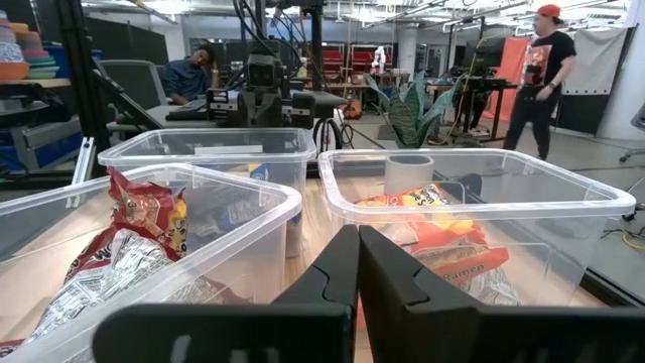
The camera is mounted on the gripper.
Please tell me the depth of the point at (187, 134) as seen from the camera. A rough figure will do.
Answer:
523 mm
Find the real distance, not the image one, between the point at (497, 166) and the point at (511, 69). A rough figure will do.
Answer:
6134 mm
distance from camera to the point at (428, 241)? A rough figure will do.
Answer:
253 mm
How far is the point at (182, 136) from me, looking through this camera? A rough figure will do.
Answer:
521 mm
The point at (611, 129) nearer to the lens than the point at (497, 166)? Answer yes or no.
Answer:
no
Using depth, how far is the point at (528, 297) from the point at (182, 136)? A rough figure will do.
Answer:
508 mm
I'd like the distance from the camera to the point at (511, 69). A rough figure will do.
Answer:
5464 mm
